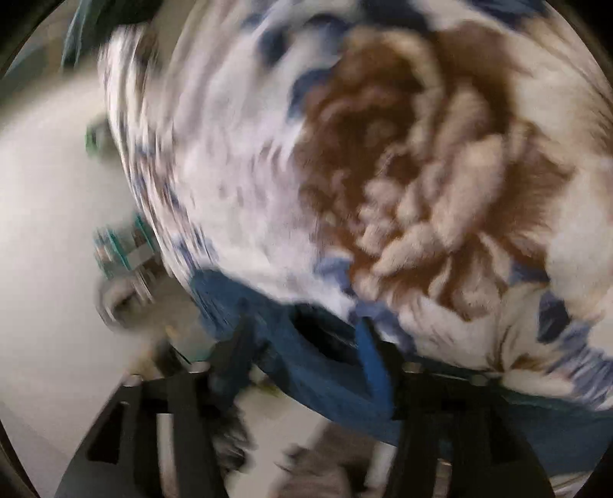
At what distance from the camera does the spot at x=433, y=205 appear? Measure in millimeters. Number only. 107
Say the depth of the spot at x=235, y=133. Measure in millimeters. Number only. 165
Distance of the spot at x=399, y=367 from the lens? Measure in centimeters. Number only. 8.2
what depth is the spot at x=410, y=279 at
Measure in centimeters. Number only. 14.2
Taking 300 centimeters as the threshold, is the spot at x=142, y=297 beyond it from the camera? no
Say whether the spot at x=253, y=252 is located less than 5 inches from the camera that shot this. no
